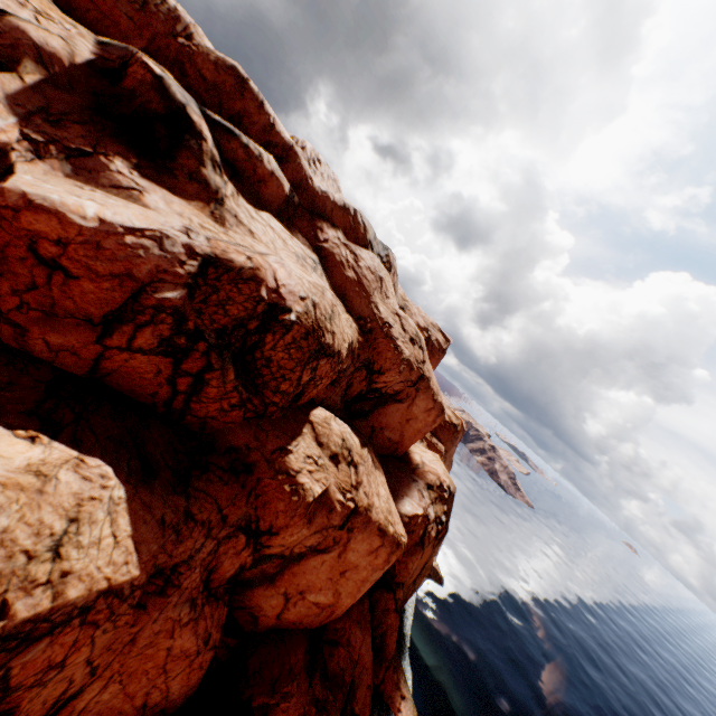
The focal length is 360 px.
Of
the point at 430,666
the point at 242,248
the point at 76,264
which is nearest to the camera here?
the point at 76,264

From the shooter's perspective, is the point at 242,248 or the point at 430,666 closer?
the point at 242,248

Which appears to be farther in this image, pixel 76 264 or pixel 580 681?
pixel 580 681

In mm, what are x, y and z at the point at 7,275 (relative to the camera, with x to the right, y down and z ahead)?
(-13142, -3081, 13414)

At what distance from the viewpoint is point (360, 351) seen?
30.0 meters

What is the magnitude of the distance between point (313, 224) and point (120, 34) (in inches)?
659

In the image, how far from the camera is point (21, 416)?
1206 cm

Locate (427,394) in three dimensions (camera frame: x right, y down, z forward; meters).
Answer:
(7.22, 3.75, 36.97)

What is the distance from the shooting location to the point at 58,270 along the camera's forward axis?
13758 millimetres

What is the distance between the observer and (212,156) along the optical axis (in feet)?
70.4

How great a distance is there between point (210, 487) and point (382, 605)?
2361 centimetres

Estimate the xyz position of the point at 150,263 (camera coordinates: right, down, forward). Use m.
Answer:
(-8.68, -3.95, 14.97)

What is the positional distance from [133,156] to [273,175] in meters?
9.33

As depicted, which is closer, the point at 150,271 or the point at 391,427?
the point at 150,271

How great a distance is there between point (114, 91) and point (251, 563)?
26914 mm

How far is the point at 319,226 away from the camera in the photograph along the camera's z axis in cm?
3011

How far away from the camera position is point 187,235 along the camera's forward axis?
56.1 ft

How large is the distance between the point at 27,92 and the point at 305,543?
26252 millimetres

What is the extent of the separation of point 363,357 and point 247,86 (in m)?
21.6

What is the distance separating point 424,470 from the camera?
1535 inches

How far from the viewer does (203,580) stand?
17.7 meters

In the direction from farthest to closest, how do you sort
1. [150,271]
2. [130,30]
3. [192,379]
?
1. [130,30]
2. [192,379]
3. [150,271]

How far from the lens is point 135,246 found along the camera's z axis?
47.6 feet
